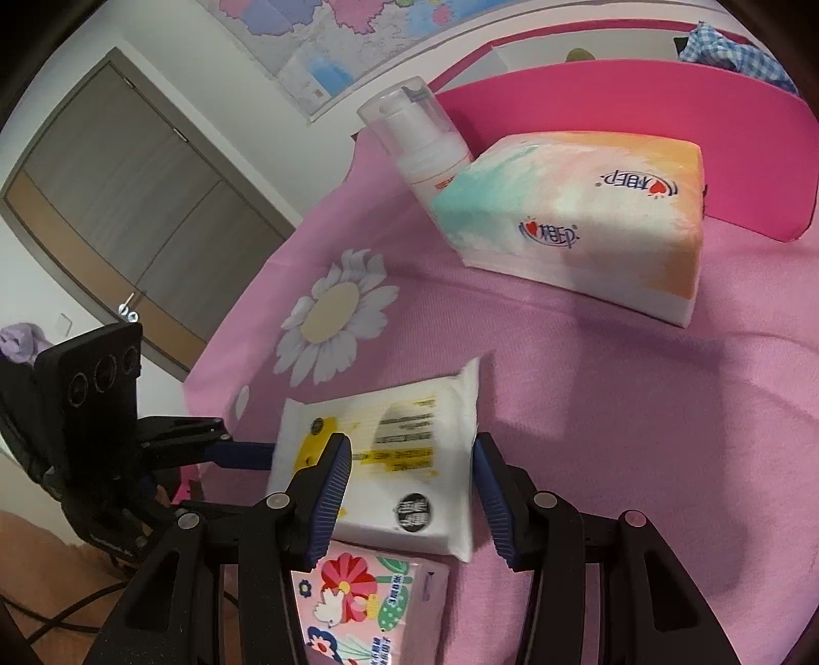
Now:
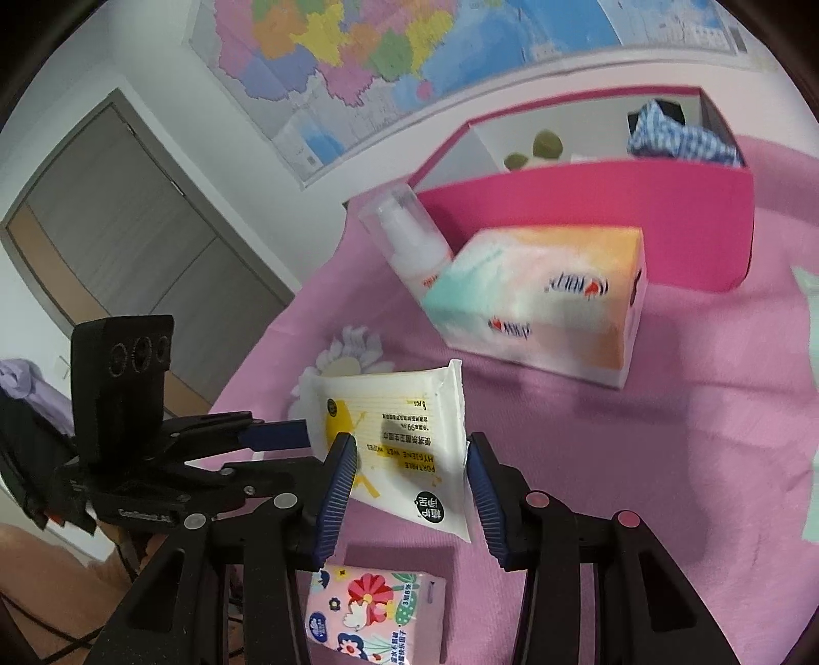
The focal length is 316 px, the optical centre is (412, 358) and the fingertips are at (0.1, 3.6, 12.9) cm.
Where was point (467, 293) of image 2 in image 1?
[491, 190]
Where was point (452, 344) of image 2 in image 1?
[469, 261]
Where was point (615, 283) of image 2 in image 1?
[684, 187]
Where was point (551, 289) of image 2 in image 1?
[604, 184]
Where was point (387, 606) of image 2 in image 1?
[368, 601]
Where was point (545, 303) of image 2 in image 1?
[598, 199]
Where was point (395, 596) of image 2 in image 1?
[380, 589]
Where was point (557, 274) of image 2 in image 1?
[609, 170]
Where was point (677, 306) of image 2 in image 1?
[735, 246]
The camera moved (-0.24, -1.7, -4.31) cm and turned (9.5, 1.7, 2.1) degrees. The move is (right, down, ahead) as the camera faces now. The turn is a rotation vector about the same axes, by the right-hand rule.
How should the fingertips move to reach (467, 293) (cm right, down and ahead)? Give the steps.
Same point in image 1: (491, 190)
Lens distortion: too large to triangulate
Estimated depth: about 17.8 cm
Right of the camera = (x - centre x) * depth / focal length = (467 - 412) * 17.8 / 316 = 3.1 cm
Down from the camera = (y - centre y) * depth / focal length = (293 - 358) * 17.8 / 316 = -3.7 cm
From the fingertips = (right, down, depth) - fingertips = (3.1, -3.7, 17.8) - (0.1, 3.6, 12.9) = (3.0, -7.3, 4.9) cm
Between the fingers? no
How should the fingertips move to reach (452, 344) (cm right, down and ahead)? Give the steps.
Same point in image 1: (469, 261)
Lens distortion: too large to triangulate
Estimated depth: about 22.0 cm
Right of the camera = (x - centre x) * depth / focal length = (452 - 412) * 22.0 / 316 = 2.8 cm
Down from the camera = (y - centre y) * depth / focal length = (344 - 358) * 22.0 / 316 = -1.0 cm
From the fingertips = (right, down, depth) - fingertips = (2.8, -1.0, 22.0) - (0.1, 3.6, 12.9) = (2.7, -4.6, 9.1) cm
Between the fingers? no
